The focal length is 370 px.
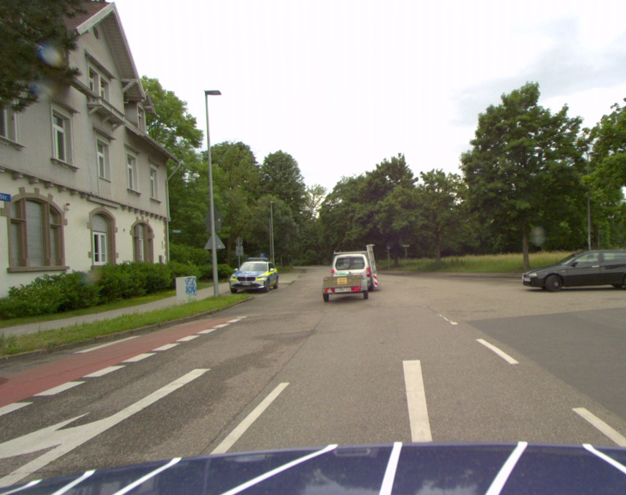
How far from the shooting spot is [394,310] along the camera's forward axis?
417 inches

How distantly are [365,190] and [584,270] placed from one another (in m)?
35.2

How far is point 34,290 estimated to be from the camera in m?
14.1

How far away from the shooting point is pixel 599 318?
23.1 feet

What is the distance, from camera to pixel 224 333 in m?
9.36

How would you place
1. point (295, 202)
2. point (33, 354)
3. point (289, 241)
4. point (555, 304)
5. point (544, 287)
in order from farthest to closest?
1. point (295, 202)
2. point (289, 241)
3. point (544, 287)
4. point (555, 304)
5. point (33, 354)

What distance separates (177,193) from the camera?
4035 cm

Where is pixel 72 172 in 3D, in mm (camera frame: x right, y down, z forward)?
(-9454, -3064, 18180)

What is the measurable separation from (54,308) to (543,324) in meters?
14.0

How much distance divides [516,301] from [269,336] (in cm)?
751

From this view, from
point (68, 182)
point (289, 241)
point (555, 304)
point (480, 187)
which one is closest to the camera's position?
point (555, 304)

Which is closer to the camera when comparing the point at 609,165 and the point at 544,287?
the point at 544,287

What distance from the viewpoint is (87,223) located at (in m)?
19.4

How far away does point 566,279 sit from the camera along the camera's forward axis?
35.7 ft

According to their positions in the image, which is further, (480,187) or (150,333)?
(480,187)

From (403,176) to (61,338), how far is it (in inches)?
1553

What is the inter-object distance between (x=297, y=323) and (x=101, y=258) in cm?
1496

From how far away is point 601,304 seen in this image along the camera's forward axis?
8.63m

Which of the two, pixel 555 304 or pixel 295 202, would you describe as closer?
pixel 555 304

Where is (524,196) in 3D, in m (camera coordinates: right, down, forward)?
(13.01, -3.16, 20.34)

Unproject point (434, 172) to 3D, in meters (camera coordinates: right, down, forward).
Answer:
(11.19, -6.85, 31.87)

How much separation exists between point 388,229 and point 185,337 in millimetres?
26799

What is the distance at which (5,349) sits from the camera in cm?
862
